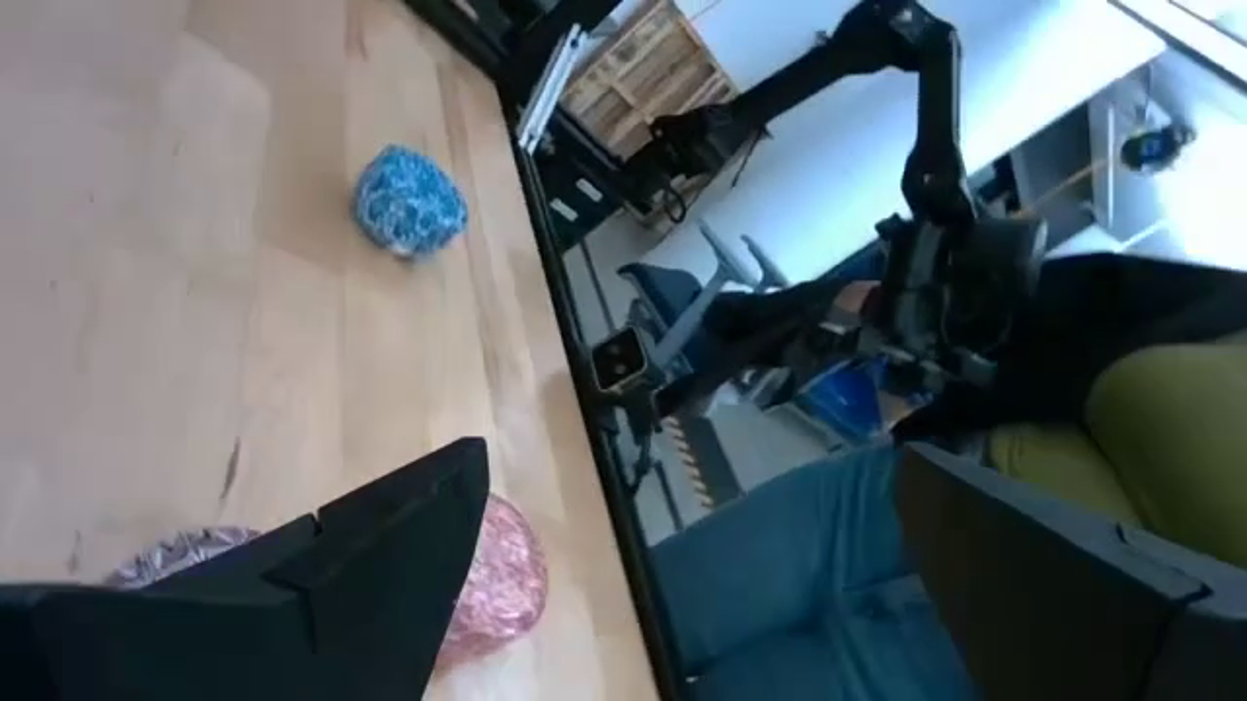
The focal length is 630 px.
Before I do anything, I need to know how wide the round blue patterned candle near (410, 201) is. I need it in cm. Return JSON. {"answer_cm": 5.9}
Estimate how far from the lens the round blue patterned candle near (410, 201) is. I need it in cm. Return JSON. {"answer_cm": 35.4}
